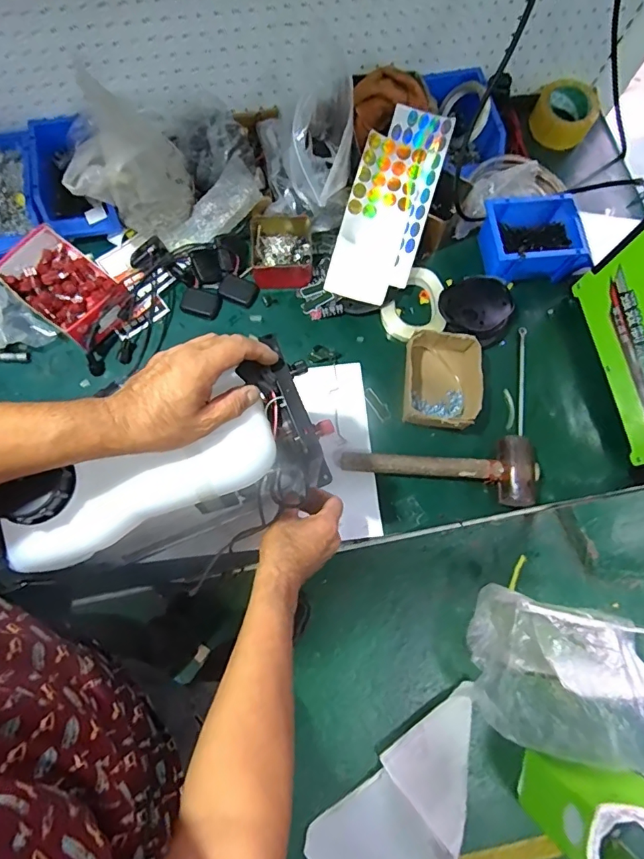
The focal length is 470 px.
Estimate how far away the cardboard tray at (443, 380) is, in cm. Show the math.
Opposite edges: (443, 332), (443, 428)
True span: about 14.7 cm
Span in the image = 428 - 332 = 96 px
Distance = focal length * true span / span in the image = 470 * 14.7 / 96 = 72.0 cm
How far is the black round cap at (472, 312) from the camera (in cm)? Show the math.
Opposite edges: (438, 307), (515, 307)
True span: about 12.3 cm
Span in the image = 515 - 438 = 77 px
Distance = focal length * true span / span in the image = 470 * 12.3 / 77 = 75.1 cm
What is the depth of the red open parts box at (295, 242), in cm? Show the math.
Opposite edges: (281, 215), (281, 290)
True span: about 12.4 cm
Span in the image = 290 - 215 = 75 px
Distance = focal length * true span / span in the image = 470 * 12.4 / 75 = 77.7 cm
